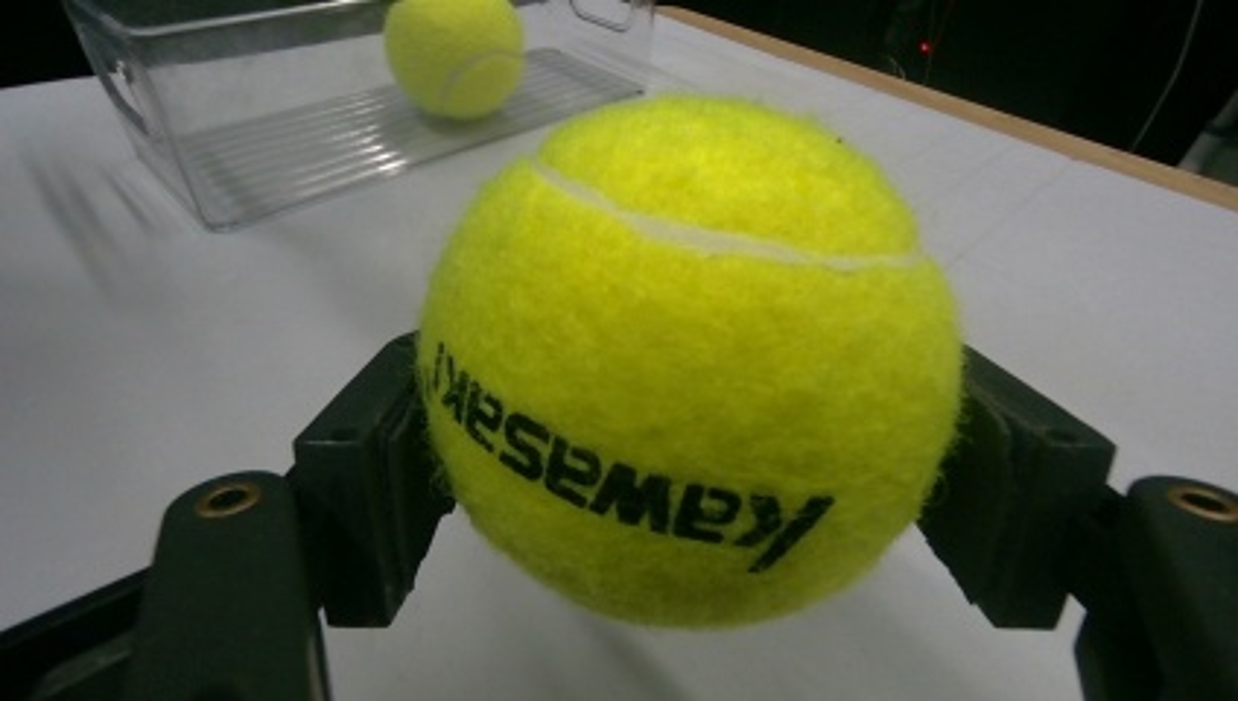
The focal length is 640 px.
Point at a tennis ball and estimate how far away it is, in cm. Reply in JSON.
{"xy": [690, 346], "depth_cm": 4.6}
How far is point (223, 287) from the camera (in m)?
0.216
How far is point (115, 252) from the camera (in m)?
0.226
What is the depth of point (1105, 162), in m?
0.385
